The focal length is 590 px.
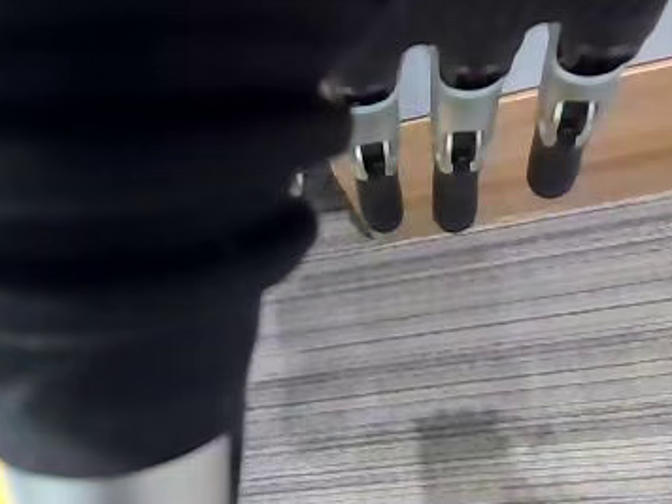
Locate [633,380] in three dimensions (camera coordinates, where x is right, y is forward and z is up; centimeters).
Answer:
(26.4, 50.6, -11.3)

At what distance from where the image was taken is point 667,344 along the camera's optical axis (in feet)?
1.670

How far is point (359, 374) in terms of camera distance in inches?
23.44

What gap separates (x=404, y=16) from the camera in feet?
0.270

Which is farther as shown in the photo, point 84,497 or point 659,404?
point 659,404

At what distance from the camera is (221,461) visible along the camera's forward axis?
6.7 cm

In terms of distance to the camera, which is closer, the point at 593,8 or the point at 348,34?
the point at 348,34

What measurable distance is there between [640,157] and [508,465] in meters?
0.300

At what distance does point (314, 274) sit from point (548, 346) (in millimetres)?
261

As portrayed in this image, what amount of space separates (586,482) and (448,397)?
0.142m

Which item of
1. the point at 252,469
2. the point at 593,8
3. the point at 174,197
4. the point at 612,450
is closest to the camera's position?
the point at 174,197

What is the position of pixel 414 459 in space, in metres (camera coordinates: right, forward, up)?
(0.074, 0.541, -0.197)

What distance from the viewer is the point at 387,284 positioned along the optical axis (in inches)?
24.75

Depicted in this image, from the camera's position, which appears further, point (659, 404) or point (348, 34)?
point (659, 404)

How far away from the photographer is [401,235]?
0.647 metres

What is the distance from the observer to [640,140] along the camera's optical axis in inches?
20.58

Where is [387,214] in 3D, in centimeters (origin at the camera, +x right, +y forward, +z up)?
(1.9, 21.5, 1.3)

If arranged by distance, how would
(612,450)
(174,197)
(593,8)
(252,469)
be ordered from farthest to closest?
(252,469)
(612,450)
(593,8)
(174,197)

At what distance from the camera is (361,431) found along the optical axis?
0.570m

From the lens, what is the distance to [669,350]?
1.662ft

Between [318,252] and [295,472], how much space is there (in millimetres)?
242

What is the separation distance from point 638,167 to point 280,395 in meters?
0.410

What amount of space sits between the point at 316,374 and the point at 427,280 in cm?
15.2
